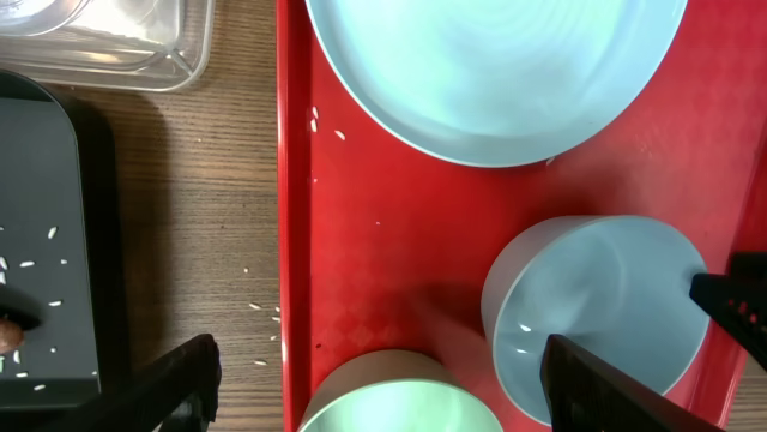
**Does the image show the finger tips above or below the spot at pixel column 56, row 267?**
below

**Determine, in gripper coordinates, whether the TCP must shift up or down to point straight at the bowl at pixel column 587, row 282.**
down

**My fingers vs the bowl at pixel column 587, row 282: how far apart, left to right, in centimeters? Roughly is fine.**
13 to the right

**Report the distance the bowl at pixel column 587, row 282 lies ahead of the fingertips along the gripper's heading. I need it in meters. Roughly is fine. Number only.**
0.13

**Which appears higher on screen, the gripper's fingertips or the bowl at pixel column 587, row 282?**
the bowl at pixel column 587, row 282

